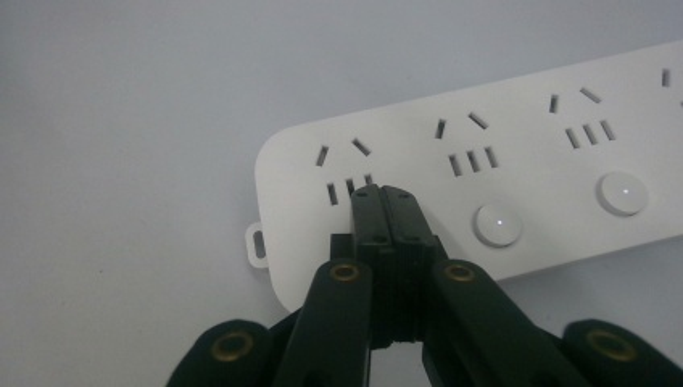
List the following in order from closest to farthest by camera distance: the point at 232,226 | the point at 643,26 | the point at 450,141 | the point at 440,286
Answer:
1. the point at 440,286
2. the point at 450,141
3. the point at 232,226
4. the point at 643,26

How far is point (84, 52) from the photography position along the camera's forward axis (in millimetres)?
176

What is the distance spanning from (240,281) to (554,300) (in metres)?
0.12

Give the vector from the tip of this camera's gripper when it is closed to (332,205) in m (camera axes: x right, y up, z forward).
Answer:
(-0.011, 0.005, 0.001)

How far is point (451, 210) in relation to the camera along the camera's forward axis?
11.0 cm

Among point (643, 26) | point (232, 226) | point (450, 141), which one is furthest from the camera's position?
point (643, 26)

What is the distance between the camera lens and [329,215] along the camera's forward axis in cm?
11.1

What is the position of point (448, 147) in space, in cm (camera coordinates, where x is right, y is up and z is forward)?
(3.6, 1.6, 11.7)

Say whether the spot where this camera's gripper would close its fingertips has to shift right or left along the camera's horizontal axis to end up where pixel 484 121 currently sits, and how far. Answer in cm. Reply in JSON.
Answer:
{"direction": "right", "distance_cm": 4.0}

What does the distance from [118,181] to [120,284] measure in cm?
4.5

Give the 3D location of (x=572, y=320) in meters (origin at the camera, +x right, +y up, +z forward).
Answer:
(0.086, -0.046, 0.128)

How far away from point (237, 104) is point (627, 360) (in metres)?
0.16

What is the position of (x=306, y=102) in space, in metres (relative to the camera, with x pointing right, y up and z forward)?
(-0.015, 0.042, 0.161)

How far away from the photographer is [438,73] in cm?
16.3

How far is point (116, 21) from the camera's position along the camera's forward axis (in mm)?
182

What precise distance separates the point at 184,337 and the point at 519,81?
0.15 meters

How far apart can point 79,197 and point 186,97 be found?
0.06 meters

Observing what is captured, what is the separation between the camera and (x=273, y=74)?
16.7 cm

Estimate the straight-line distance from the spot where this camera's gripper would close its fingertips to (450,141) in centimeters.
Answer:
3.9

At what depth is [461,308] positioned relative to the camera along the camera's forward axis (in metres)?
0.06

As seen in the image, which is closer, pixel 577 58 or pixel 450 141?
pixel 450 141

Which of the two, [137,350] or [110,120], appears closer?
[137,350]

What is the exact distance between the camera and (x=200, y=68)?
17.0cm

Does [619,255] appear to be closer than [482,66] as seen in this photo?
Yes

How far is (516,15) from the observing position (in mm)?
172

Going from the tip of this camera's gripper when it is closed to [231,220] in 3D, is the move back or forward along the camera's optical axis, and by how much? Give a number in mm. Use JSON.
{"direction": "forward", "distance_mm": 32}

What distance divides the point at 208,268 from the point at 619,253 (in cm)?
16.1
